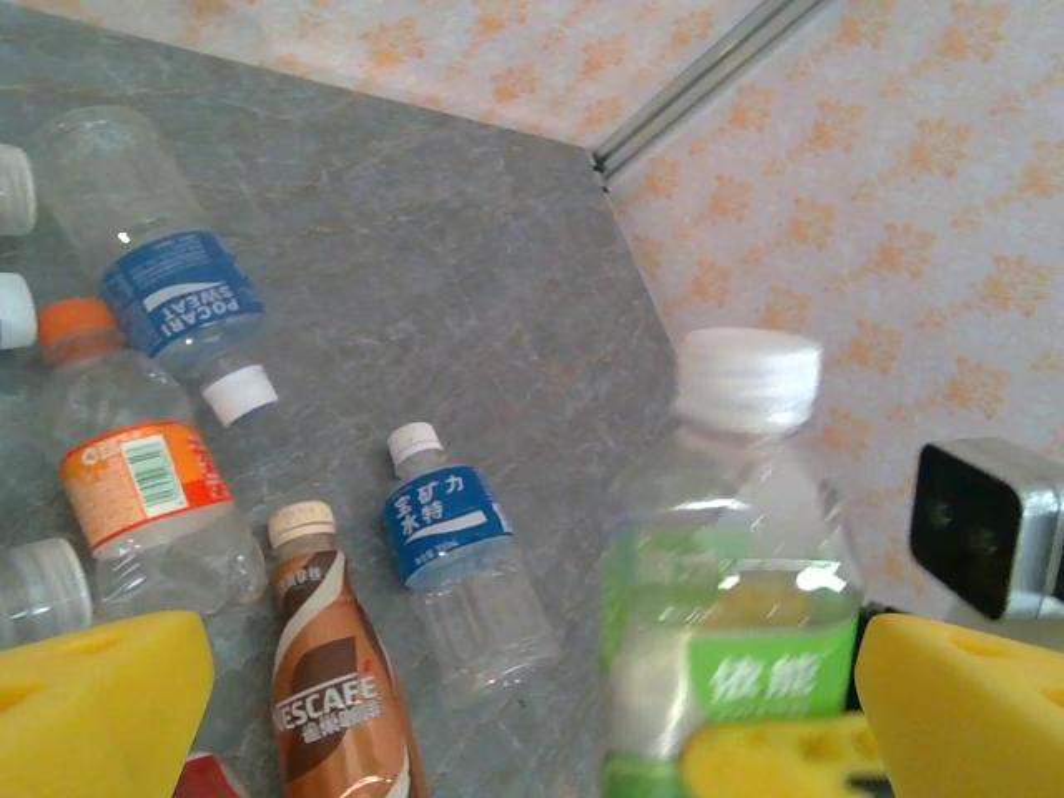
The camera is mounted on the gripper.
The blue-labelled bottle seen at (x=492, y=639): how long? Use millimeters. 158 mm
